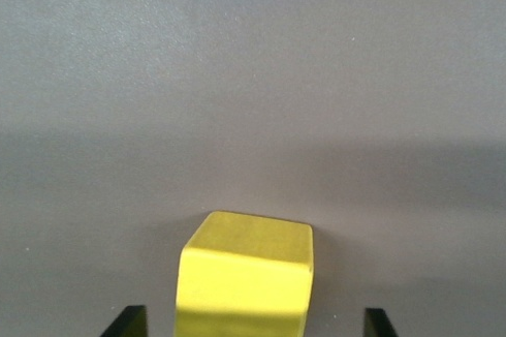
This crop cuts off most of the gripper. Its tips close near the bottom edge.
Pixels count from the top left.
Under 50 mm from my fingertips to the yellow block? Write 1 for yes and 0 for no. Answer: 1
